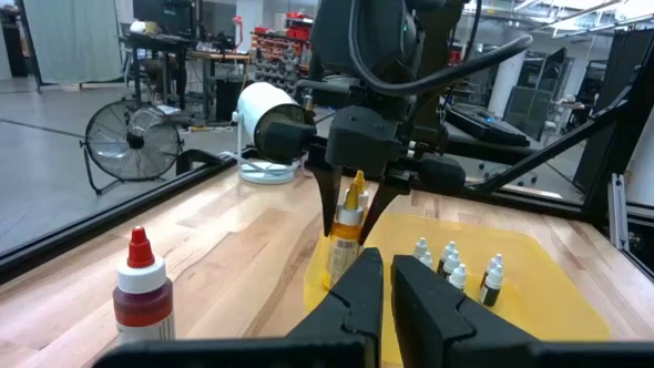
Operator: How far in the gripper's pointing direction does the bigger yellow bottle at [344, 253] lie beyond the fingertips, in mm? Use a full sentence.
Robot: The remaining forward travel before the fingers are even with the bigger yellow bottle at [344, 253] is 227 millimeters.
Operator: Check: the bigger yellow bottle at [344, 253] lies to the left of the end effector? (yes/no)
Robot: Yes
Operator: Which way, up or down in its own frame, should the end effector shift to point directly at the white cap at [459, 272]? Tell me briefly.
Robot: You'd move down.
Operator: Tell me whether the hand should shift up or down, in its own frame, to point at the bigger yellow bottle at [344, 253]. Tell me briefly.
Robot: It's down.
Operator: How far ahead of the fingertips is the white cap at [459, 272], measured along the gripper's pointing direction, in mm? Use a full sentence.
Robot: The remaining forward travel before the fingers are even with the white cap at [459, 272] is 257 millimeters.
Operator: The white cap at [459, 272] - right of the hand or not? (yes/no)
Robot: Yes
